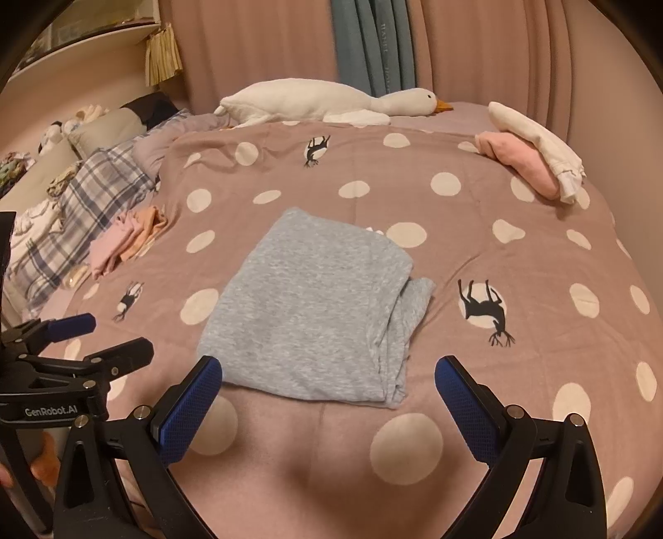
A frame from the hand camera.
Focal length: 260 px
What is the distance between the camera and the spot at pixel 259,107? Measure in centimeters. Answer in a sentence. The spot at pixel 259,107 lies at roughly 63.4 cm from the camera.
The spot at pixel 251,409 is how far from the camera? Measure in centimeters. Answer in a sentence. From where the picture was taken, the spot at pixel 251,409 is about 23.2 cm away.
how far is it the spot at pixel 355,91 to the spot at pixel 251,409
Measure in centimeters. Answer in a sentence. The spot at pixel 355,91 and the spot at pixel 251,409 sit about 94.1 cm from each other.
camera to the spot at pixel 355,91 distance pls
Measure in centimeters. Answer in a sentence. The distance between the lens and the spot at pixel 355,91 is 70.4 cm.
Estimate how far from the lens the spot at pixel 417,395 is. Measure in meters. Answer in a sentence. The spot at pixel 417,395 appears at a camera distance of 0.223 m.
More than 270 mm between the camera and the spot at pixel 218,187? Yes
